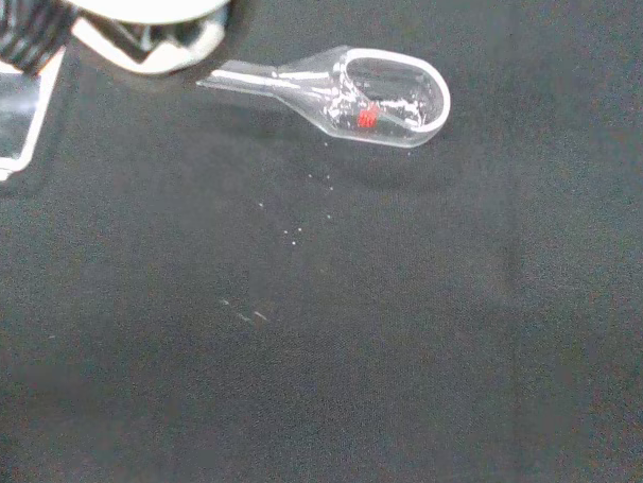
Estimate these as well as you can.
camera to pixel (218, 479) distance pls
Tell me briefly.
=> Approximately 9.1 inches.
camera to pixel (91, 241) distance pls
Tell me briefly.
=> Approximately 10.4 inches.
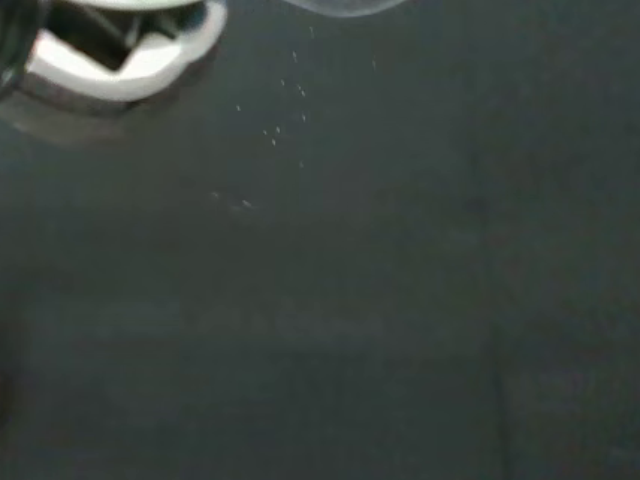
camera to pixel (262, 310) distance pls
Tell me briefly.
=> Approximately 13.8 inches.
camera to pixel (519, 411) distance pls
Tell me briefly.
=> Approximately 13.6 inches.
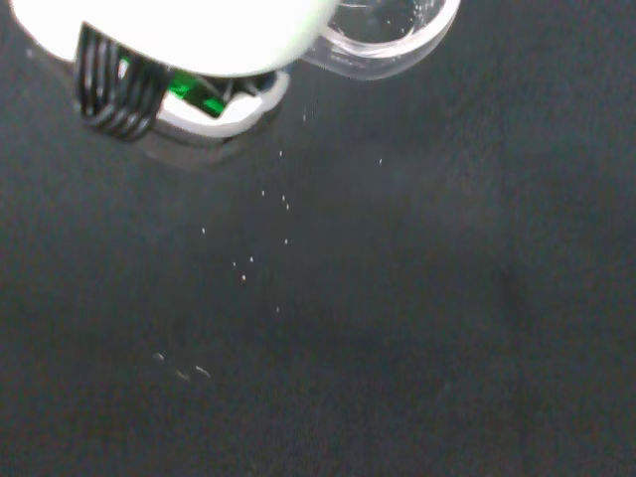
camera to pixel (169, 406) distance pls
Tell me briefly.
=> Approximately 7.4 inches.
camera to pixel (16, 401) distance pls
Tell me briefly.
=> Approximately 7.5 inches.
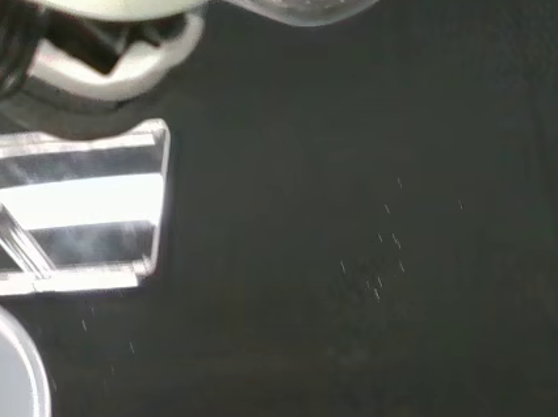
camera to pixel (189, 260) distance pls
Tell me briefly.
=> Approximately 16.3 inches.
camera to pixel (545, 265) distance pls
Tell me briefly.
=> Approximately 14.8 inches.
